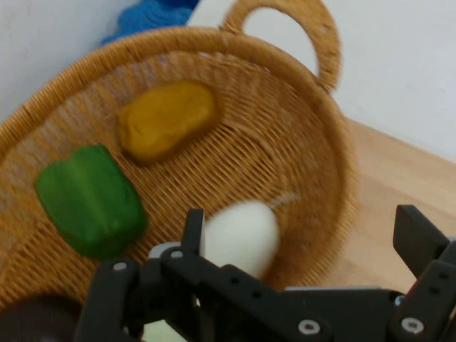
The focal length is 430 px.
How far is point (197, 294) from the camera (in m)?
0.12
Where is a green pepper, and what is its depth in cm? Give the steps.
Position in the image: (90, 202)
Edges: (63, 161), (123, 249)
Apparent size = sqrt((123 - 63)^2 + (249 - 161)^2) = 107 px
True size ≈ 8.0 cm
Distance = focal length * true size / apparent size = 430 * 8.0 / 107 = 32.1 cm
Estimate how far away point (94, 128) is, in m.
0.39
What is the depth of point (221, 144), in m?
0.38
